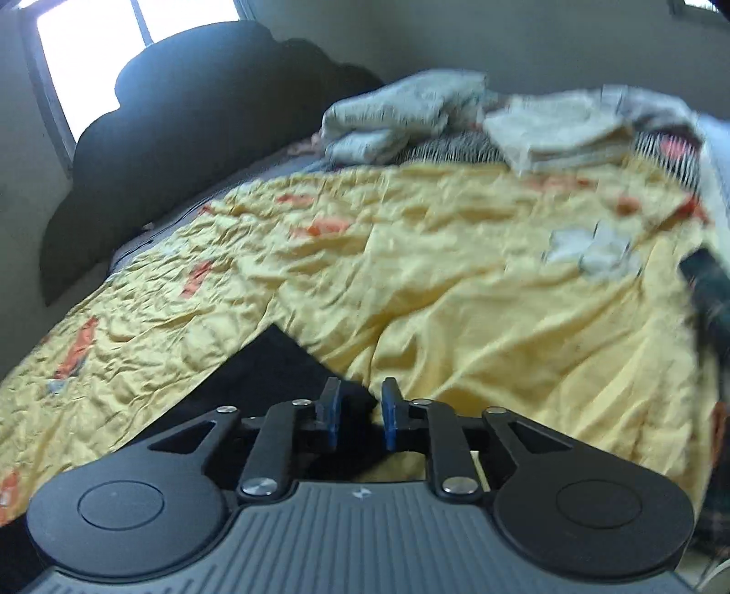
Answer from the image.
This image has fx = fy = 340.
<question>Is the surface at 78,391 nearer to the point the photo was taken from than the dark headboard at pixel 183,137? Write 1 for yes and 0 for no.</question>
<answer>1</answer>
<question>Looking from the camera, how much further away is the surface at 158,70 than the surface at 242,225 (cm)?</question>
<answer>52.5 centimeters more distance.</answer>
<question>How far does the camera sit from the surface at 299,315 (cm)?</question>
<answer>It's roughly 25.7 centimeters from the lens.</answer>
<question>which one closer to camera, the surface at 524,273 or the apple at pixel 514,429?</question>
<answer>No apple in view, so I can't say.</answer>
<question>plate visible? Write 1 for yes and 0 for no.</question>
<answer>0</answer>
